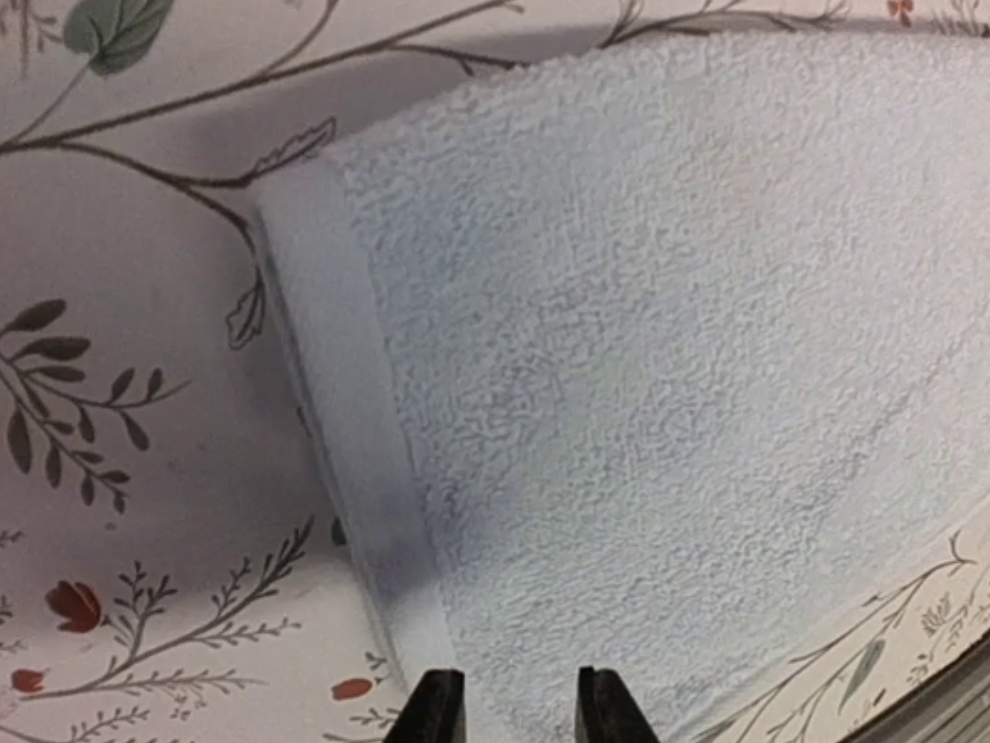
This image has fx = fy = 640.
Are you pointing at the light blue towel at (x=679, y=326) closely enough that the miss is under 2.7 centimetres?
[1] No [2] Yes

1

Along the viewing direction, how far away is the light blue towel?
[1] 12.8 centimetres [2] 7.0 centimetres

1

